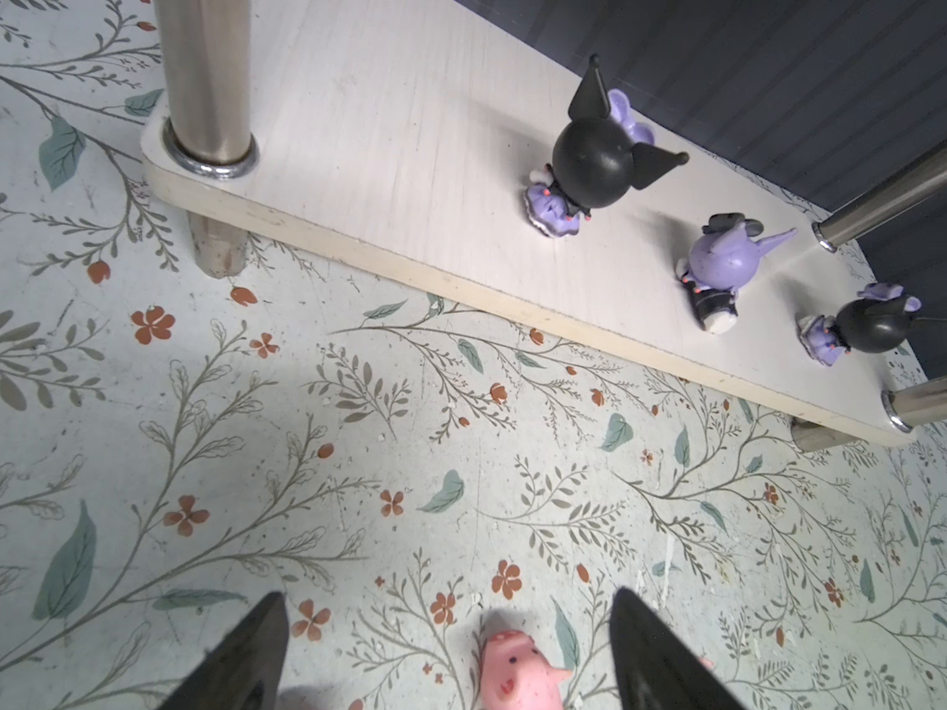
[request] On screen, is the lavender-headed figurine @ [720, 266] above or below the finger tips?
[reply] Above
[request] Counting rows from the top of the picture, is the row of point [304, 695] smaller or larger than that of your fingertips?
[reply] Larger
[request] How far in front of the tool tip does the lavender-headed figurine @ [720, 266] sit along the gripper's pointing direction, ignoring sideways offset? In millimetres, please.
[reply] 164 millimetres
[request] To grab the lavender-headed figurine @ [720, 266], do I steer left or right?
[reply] Right
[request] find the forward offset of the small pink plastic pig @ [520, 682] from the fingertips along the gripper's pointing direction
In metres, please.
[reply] 0.037 metres
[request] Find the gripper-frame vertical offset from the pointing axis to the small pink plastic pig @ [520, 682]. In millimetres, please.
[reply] 91 millimetres down
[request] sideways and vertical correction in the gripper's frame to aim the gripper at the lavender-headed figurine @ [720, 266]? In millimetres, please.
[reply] 149 millimetres right / 34 millimetres up
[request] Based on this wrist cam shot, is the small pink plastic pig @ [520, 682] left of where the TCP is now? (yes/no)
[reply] No
